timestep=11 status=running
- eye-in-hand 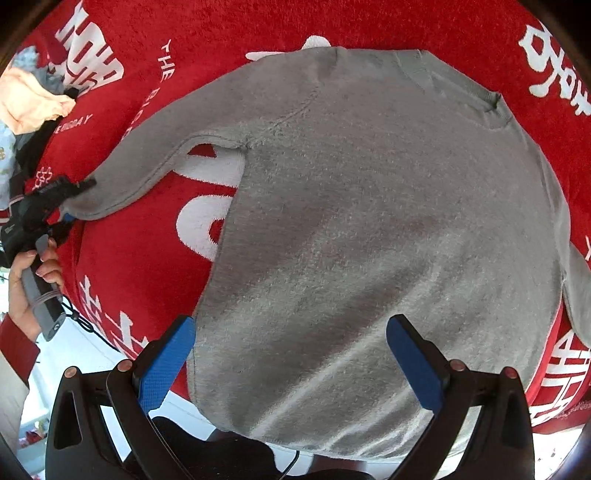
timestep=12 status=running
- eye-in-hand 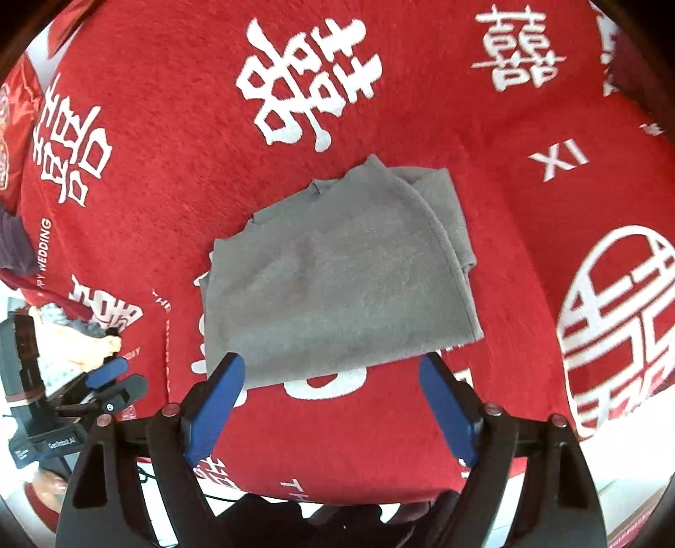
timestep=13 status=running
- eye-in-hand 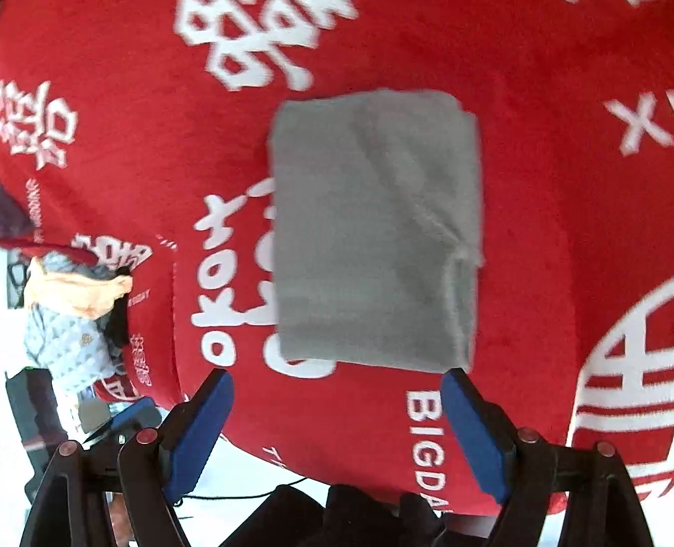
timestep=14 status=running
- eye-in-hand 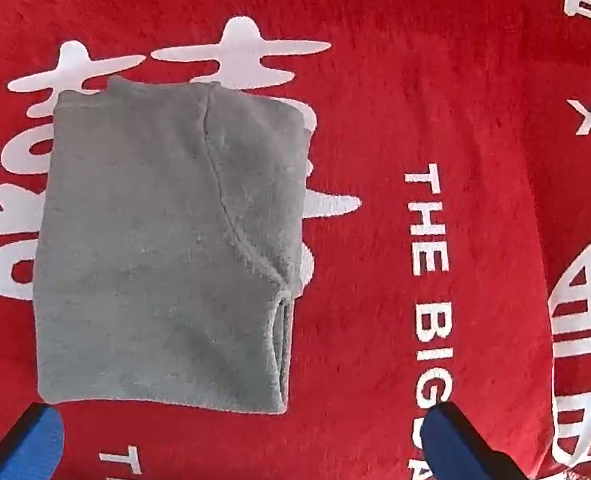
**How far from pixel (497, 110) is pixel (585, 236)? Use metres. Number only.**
0.166

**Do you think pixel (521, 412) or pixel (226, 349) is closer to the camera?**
pixel (226, 349)

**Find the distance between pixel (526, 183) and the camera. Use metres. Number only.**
0.414

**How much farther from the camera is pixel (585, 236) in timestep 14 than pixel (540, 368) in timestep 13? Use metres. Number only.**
0.175

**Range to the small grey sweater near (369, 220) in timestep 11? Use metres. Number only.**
0.161

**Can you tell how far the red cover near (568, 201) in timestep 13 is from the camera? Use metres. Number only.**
0.215

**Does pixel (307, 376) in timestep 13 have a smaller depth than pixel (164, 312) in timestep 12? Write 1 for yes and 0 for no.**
1

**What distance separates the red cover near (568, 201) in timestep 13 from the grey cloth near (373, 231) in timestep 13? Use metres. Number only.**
0.185

